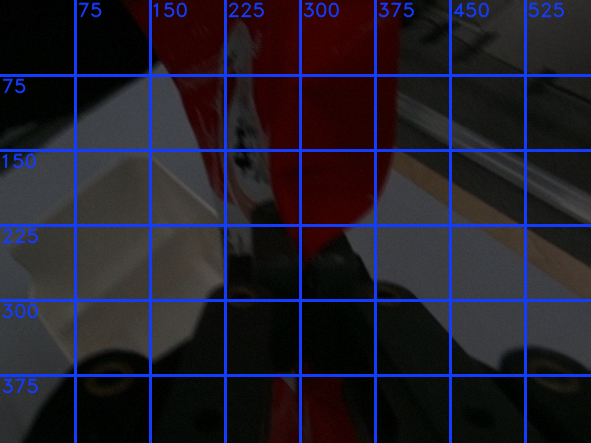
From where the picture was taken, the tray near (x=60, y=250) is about 0.300 meters away.
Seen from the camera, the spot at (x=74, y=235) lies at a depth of 0.305 meters.
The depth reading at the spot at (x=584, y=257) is 1.070 meters.
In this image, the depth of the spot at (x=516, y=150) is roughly 1.235 meters.
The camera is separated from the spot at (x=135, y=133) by 0.438 meters.
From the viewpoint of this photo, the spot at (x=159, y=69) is 0.486 meters away.
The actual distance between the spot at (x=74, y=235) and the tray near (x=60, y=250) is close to 0.016 meters.
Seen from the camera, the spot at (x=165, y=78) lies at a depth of 0.478 meters.
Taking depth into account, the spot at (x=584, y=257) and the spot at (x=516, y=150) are 0.354 meters apart.
